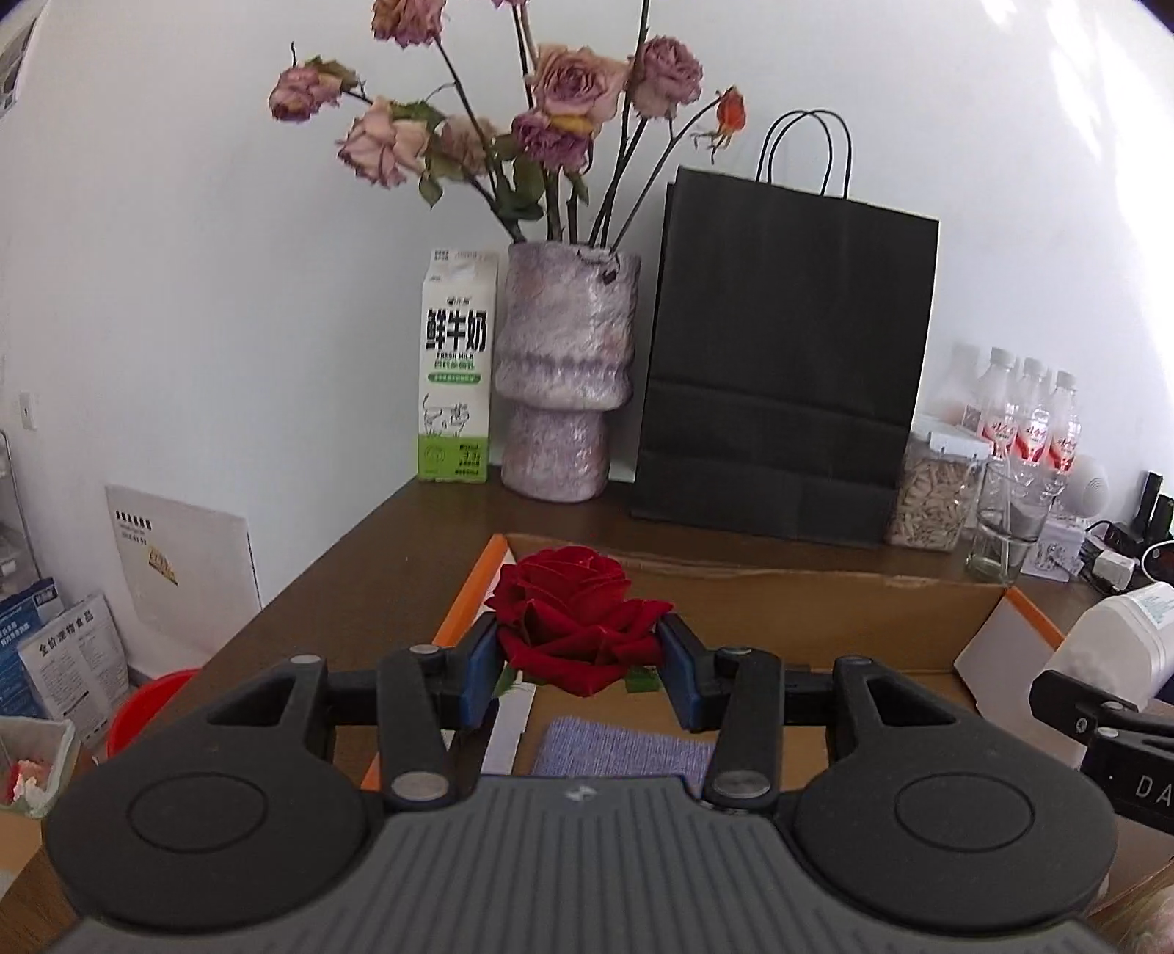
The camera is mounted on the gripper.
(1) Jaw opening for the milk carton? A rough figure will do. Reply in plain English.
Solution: About 7 cm, judging by the image.
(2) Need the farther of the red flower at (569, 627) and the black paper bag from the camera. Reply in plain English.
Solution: It's the black paper bag.
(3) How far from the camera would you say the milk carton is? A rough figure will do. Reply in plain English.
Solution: I'd say 49 cm.
